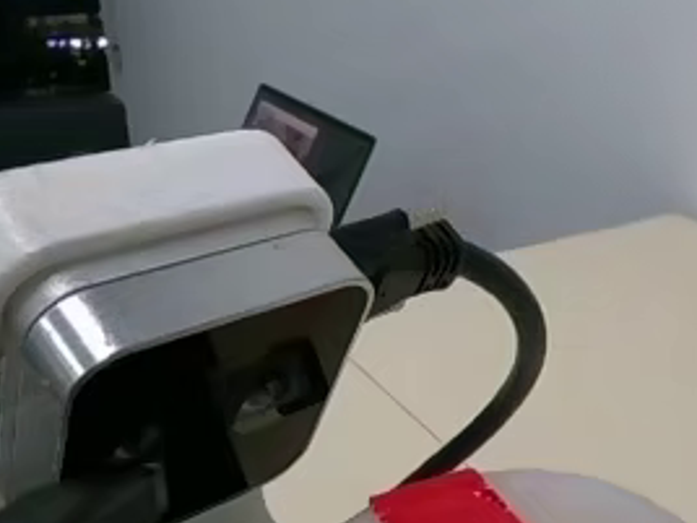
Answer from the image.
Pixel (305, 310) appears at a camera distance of 120 mm.
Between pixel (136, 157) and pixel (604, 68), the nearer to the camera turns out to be pixel (136, 157).
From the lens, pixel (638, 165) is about 868 mm away.
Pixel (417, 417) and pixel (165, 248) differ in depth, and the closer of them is pixel (165, 248).
